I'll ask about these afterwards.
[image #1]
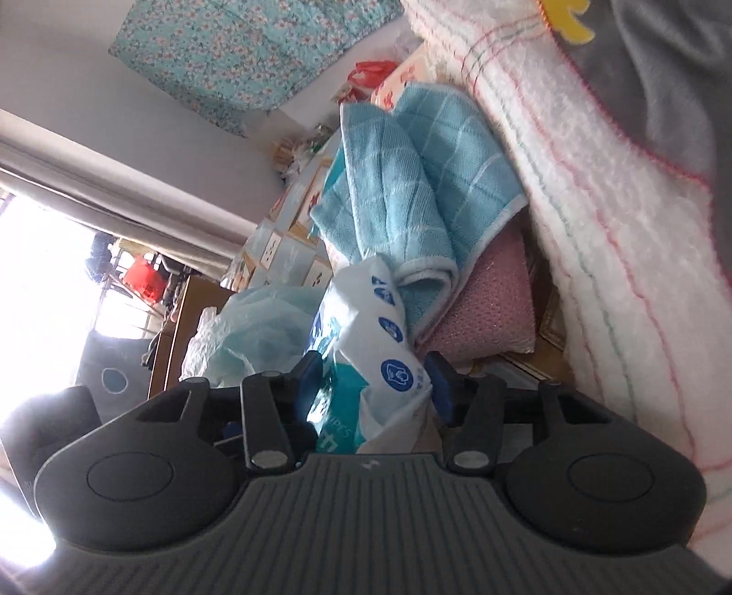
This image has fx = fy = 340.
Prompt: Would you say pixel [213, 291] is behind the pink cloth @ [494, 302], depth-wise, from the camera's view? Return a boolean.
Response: True

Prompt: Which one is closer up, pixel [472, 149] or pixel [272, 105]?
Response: pixel [472, 149]

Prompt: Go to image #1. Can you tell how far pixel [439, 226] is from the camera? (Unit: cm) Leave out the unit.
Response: 17.5

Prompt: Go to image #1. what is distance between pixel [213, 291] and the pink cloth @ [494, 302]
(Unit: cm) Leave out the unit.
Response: 45.2

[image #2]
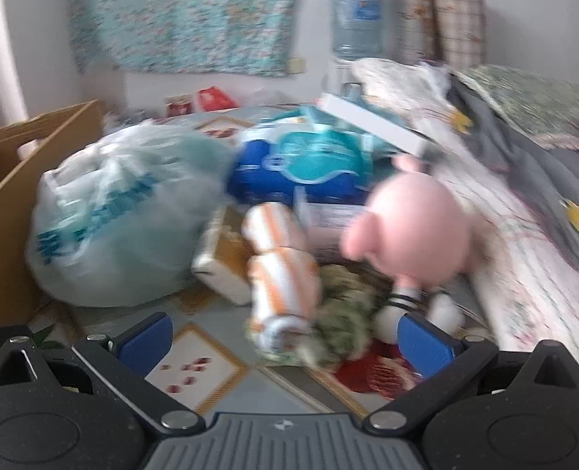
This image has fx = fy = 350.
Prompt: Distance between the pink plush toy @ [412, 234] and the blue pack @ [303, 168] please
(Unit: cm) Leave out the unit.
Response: 11.7

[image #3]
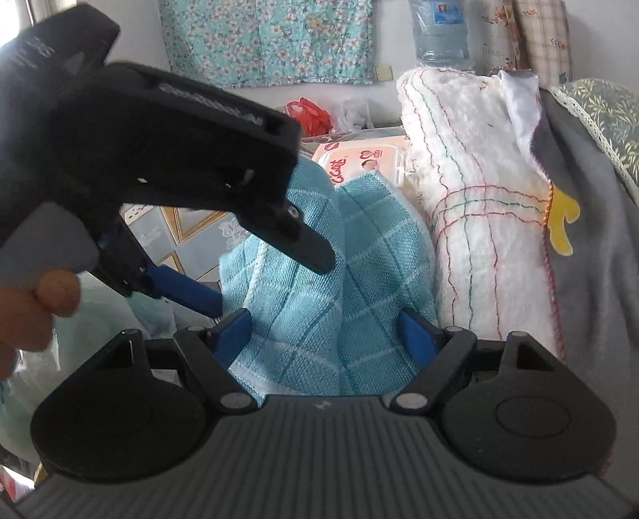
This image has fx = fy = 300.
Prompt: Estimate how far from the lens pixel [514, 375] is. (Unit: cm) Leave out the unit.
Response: 6.0

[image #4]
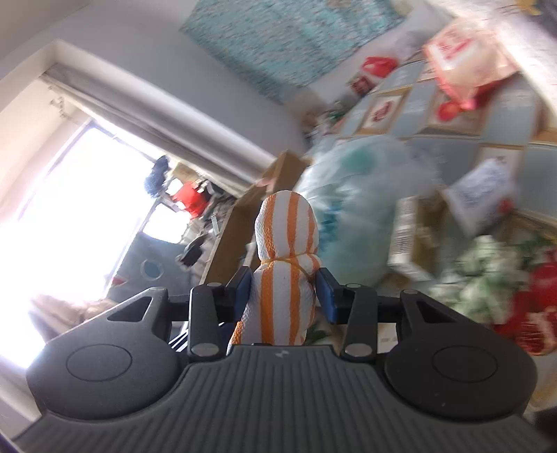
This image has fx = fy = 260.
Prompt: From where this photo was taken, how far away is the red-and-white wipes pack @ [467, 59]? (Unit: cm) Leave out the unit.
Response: 22.1

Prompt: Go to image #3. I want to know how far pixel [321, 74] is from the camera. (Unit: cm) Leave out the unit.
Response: 141.3

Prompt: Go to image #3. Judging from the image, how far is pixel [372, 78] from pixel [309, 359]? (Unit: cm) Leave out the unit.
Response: 156.8

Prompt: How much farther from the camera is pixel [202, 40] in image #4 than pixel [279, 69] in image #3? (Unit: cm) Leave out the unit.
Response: 30.2

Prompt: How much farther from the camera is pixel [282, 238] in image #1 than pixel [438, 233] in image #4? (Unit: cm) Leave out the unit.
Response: 24.1

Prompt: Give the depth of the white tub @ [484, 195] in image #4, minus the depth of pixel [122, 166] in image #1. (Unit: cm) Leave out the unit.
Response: -124.0

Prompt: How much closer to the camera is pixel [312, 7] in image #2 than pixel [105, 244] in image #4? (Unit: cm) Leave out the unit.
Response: 95.3

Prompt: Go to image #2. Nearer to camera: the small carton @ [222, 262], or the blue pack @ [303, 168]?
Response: small carton

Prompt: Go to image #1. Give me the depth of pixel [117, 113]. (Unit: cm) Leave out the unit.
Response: 140.2

